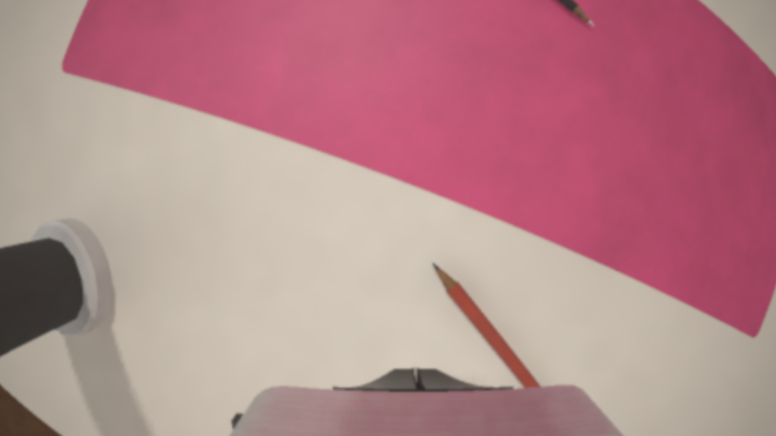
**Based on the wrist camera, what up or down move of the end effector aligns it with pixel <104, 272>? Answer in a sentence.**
Shift 2.9cm up to line up.

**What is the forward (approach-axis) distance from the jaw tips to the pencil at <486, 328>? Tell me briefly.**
The pencil at <486, 328>: 6.7cm.

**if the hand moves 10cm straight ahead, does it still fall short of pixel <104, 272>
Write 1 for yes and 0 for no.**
0

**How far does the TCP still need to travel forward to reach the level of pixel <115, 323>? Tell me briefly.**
7.1cm in the pointing direction.

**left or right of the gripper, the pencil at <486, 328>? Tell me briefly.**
Hmm, right.

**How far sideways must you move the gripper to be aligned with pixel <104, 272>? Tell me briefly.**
Estimate: 21.3cm left.

